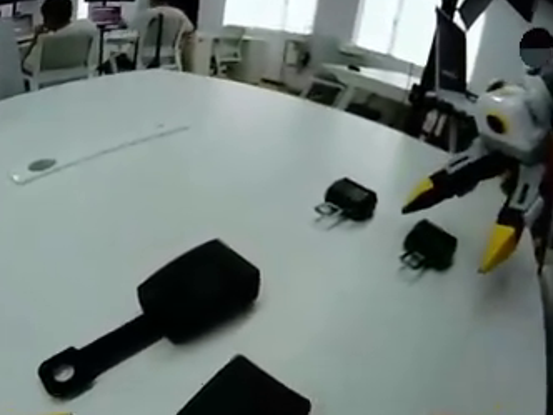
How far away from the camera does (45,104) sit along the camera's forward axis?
0.67 metres

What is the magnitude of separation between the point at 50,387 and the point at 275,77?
480.5cm

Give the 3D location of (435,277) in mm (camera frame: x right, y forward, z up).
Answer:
(156, 314, -64)

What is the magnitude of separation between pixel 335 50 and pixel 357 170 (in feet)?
13.31

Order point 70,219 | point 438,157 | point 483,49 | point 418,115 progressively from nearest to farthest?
point 70,219 → point 438,157 → point 418,115 → point 483,49

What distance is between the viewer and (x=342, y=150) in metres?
0.58

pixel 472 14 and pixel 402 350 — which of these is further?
pixel 472 14

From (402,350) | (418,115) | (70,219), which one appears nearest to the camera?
(402,350)

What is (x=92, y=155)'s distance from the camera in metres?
0.43

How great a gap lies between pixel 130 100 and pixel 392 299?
2.205ft

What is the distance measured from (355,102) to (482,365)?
2326 mm

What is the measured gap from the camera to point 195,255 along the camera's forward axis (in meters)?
0.24

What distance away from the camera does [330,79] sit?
7.344 ft

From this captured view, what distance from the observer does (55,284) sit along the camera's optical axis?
226 mm

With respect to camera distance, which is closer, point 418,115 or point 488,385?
point 488,385

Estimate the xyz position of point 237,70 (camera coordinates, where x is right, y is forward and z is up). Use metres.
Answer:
(-0.515, 4.689, 1.937)

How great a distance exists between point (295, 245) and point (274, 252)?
0.082 ft

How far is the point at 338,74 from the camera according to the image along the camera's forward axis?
6.877ft

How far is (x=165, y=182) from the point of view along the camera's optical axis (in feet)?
1.28

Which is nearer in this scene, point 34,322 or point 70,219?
point 34,322

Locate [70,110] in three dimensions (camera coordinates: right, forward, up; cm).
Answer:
(-41.8, 62.4, 21.5)

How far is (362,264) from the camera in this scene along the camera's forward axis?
31.2 centimetres

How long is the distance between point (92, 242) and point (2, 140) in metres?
0.39
